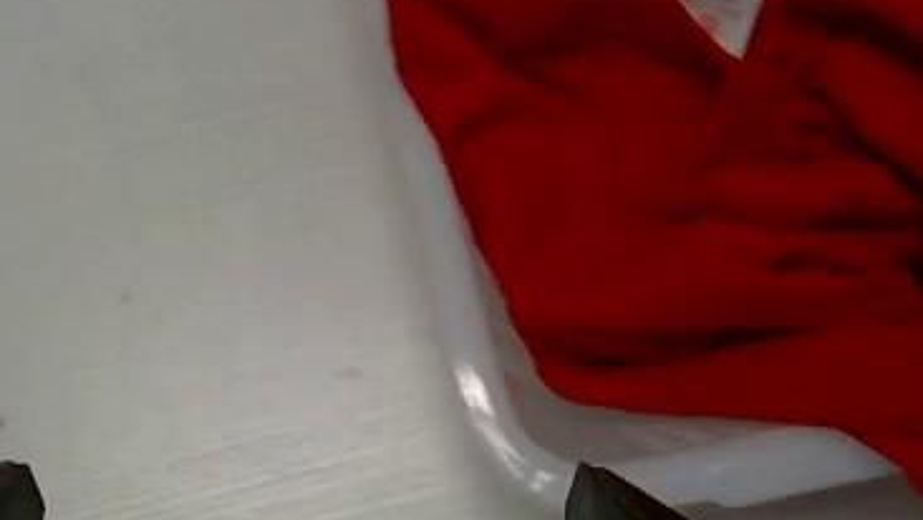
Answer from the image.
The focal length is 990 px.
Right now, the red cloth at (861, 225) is 20.5 cm from the gripper tips.
